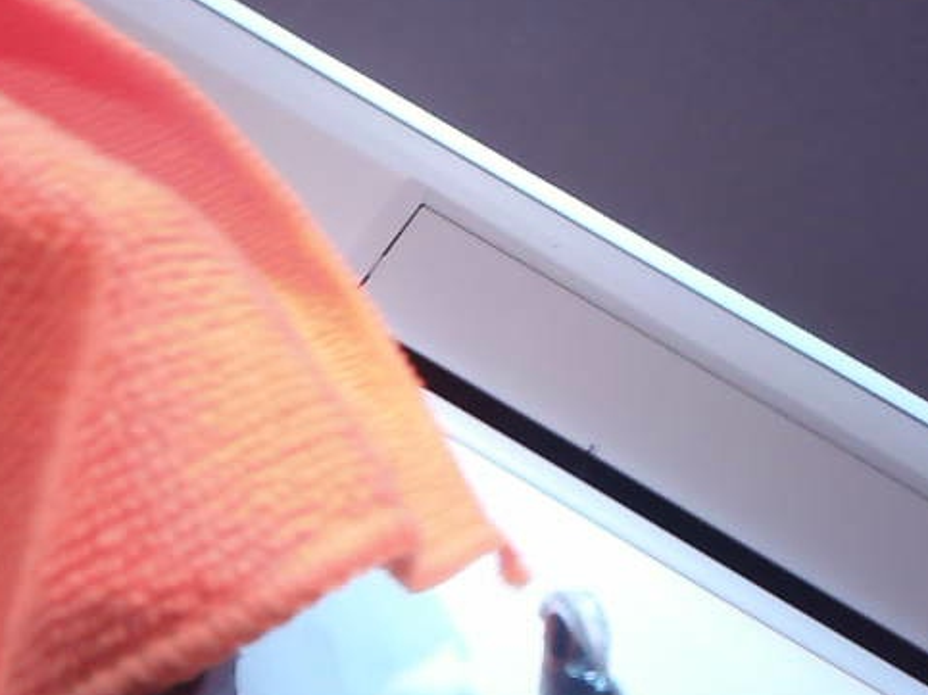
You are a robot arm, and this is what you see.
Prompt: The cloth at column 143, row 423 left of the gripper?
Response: yes

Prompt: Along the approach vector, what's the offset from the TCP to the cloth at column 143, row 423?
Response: 6 millimeters

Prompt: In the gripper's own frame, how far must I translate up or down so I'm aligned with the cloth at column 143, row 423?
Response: up: 23 millimeters

